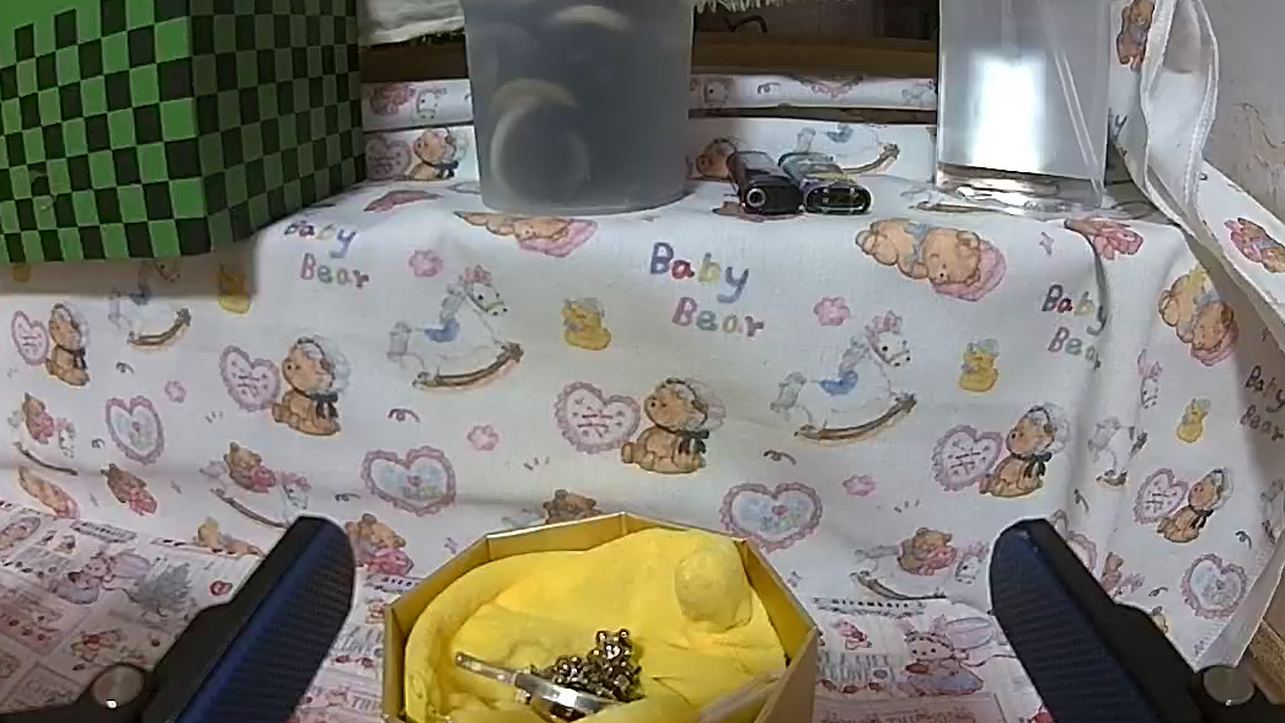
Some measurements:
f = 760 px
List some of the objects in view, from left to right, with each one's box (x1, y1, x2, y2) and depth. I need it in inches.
- small black object: [729, 150, 803, 216]; 9.7 in
- small black object: [778, 151, 872, 215]; 9.8 in

